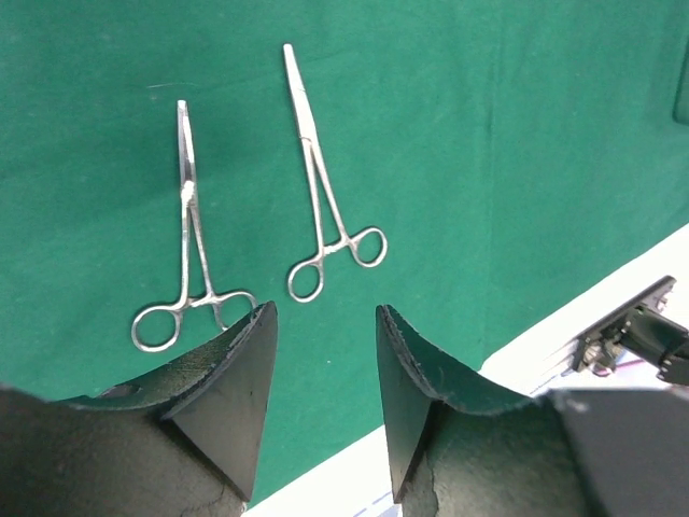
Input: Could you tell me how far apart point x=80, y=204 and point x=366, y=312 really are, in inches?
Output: Roughly 7.3 in.
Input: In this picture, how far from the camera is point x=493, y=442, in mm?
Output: Roughly 45 mm.
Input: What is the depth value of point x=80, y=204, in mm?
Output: Roughly 175 mm.
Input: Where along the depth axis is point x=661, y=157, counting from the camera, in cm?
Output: Roughly 41.6 cm.
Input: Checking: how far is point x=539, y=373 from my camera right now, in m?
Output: Roughly 0.508 m.
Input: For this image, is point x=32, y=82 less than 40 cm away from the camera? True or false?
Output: True.
